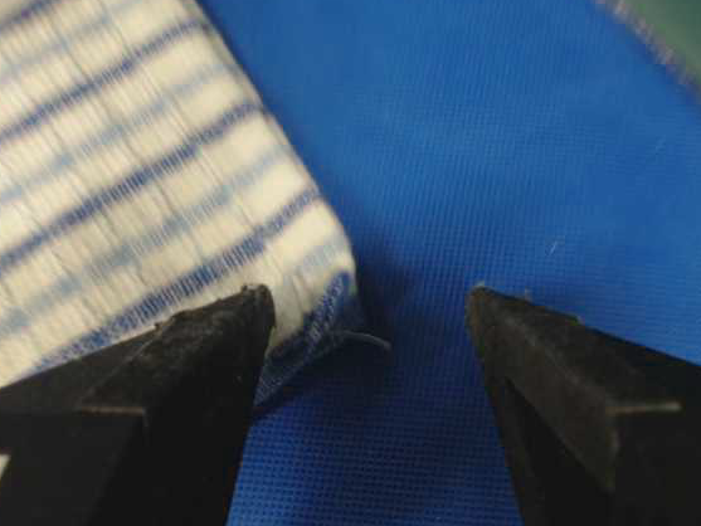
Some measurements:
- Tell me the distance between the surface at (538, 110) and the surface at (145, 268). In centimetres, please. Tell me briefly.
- Around 9.8 cm, point to point.
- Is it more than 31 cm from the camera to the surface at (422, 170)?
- no
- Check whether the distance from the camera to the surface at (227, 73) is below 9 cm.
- no
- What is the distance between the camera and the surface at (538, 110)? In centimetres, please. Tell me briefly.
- It's roughly 19.5 cm from the lens.
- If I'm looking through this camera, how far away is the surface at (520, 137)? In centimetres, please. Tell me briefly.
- Its depth is about 19.3 cm.
